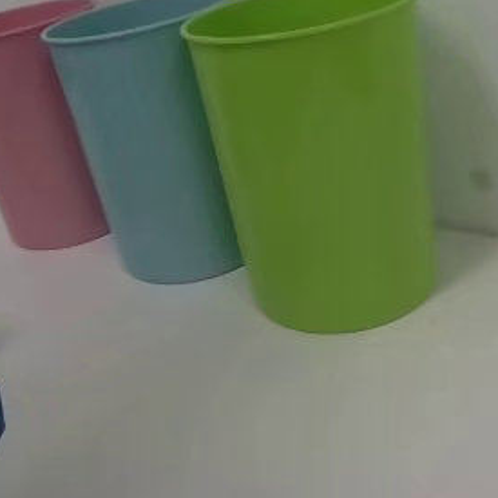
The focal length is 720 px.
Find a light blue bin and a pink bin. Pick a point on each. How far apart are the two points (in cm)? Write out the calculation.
Light blue bin: at (131, 89), depth ≈ 53.8 cm
Pink bin: at (11, 98), depth ≈ 64.9 cm
Offset in the image plane ≈ 13.0 cm
Depth offset = 64.9 − 53.8 = 11.1 cm
Distance = √(offset in the image plane² + depth offset²) = √(13.0² + 11.1²) = 17.1 cm
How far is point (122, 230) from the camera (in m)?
0.619
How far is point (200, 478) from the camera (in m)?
0.415
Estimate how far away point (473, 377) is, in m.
0.447
